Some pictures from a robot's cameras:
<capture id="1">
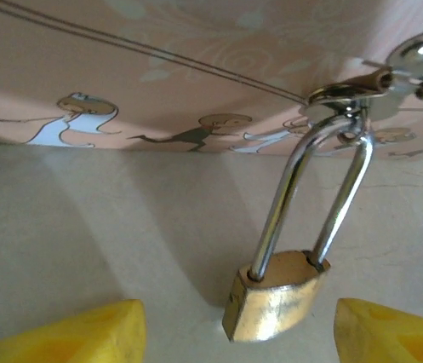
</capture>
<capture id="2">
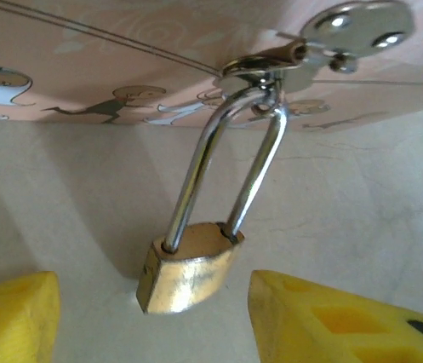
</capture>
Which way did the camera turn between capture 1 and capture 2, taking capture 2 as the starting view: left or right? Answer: left
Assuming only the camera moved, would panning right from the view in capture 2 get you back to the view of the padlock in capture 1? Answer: no
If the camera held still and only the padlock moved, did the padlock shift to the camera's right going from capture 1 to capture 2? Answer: no
